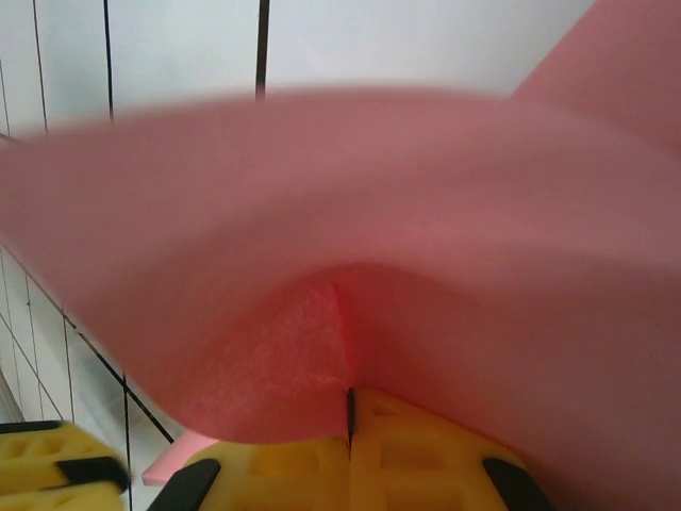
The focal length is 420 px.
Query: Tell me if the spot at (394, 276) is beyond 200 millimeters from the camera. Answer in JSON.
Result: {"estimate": false}
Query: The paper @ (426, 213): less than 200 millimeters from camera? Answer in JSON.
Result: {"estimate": true}
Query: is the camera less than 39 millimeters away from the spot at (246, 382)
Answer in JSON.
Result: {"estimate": false}
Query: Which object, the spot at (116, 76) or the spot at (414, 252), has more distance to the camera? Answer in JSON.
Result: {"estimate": "spot at (116, 76)"}
